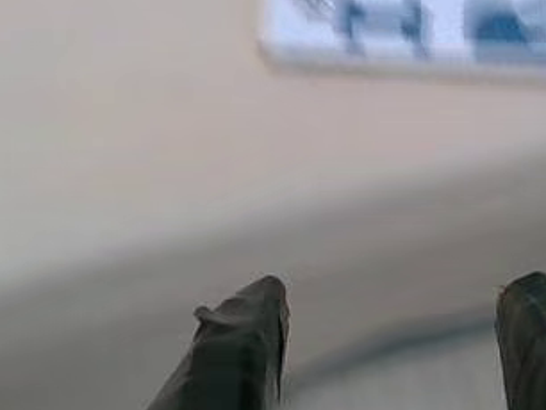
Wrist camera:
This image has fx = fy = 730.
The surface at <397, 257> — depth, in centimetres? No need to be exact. 34 centimetres
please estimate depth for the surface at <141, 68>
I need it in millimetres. 337 millimetres
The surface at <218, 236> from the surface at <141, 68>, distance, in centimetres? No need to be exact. 9 centimetres
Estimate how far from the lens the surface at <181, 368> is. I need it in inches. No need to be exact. 3 inches
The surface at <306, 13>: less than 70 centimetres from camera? yes
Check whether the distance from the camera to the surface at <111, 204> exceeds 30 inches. no
